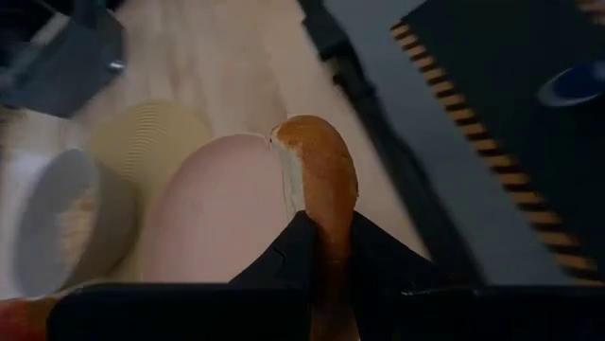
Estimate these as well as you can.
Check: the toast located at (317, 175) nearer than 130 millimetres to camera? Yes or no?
yes
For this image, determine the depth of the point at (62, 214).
404 millimetres
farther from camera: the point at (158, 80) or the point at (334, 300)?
the point at (158, 80)
